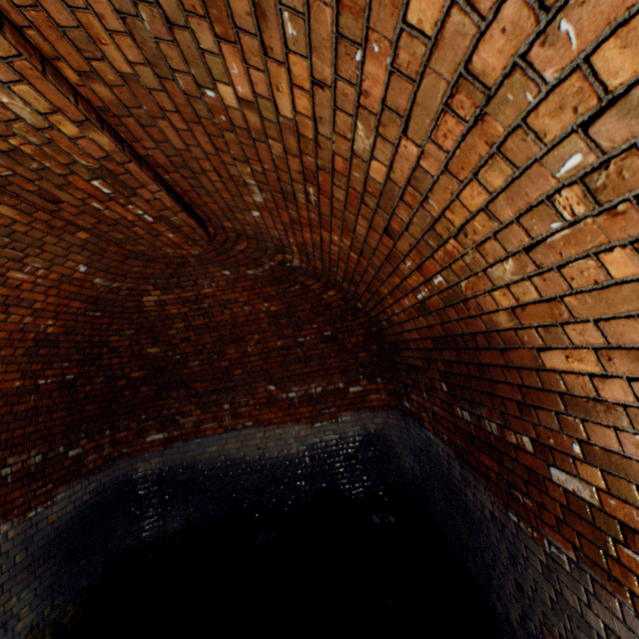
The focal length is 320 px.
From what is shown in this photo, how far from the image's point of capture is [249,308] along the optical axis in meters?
4.87

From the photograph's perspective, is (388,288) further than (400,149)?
Yes

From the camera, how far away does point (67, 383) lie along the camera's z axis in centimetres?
411

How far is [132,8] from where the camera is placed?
1107 millimetres

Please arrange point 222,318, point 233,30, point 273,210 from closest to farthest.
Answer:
1. point 233,30
2. point 273,210
3. point 222,318

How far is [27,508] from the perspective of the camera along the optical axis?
3.56 metres

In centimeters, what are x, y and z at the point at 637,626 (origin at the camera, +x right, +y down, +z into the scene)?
(117, 113, 117)

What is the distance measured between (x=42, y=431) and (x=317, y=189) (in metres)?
4.38

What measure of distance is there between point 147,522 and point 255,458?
1.96 metres

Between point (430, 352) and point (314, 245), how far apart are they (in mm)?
1415

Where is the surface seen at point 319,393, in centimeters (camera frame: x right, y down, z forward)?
(1, 126, 540)

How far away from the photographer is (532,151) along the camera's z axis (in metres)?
0.78

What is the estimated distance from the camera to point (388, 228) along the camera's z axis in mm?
1717

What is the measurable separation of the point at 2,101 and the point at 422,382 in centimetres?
340

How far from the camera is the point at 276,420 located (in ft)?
17.7

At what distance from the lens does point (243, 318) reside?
4.97 metres

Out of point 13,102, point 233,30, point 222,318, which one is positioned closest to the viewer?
point 233,30

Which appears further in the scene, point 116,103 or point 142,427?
point 142,427

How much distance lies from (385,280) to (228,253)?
7.28 ft

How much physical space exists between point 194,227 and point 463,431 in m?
2.85

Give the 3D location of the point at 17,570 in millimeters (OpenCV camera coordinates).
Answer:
(-3176, 2640, 3359)

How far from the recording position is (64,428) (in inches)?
163

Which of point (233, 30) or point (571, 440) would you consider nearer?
point (233, 30)
